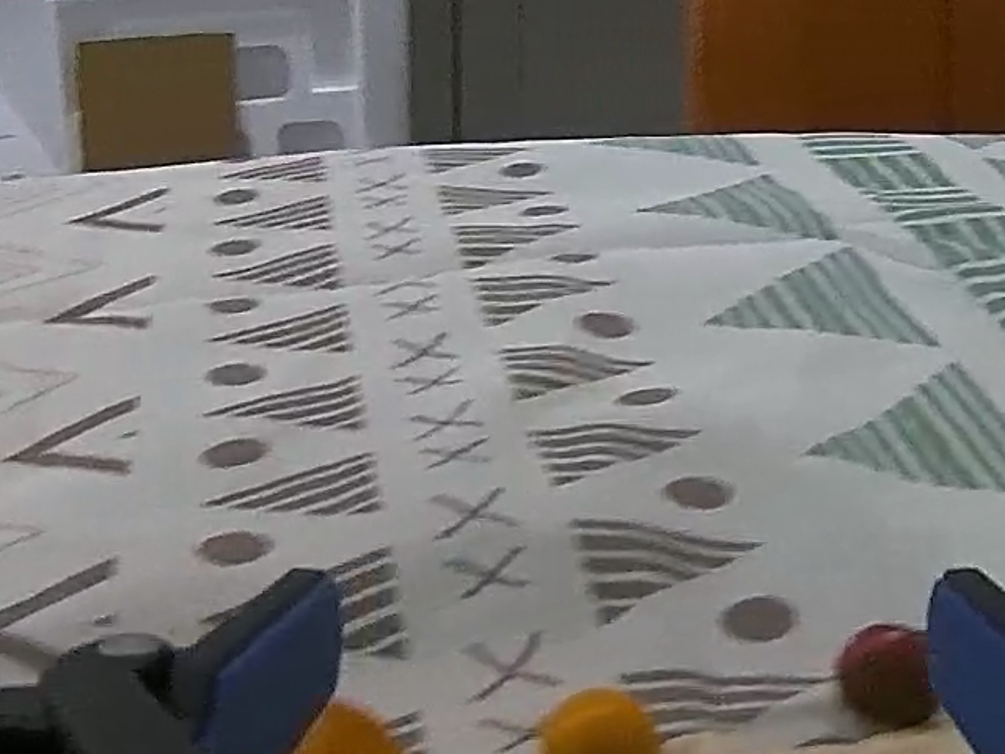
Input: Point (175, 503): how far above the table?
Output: around 0 centimetres
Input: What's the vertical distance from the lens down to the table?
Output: around 20 centimetres
